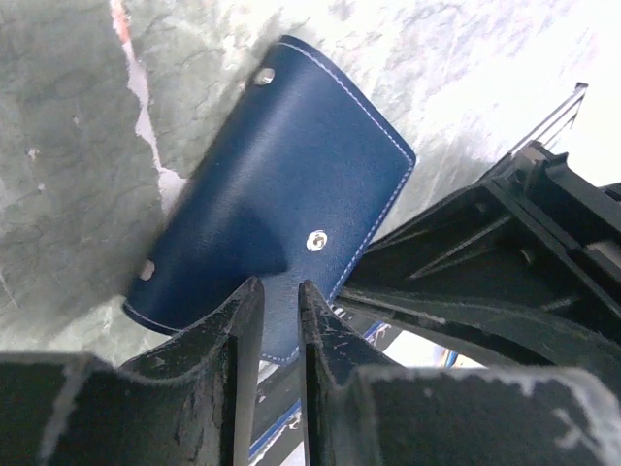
Pixel [84, 36] appears at a camera distance of 99 mm.
The depth of pixel [76, 100] is 103 mm.
From the viewpoint, pixel [1, 233] is farther than pixel [159, 376] by approximately 36 mm.
Between pixel [34, 292] and pixel [443, 80], the lens is nearest to pixel [34, 292].
The distance between the lens and pixel [457, 63] is 260 mm.
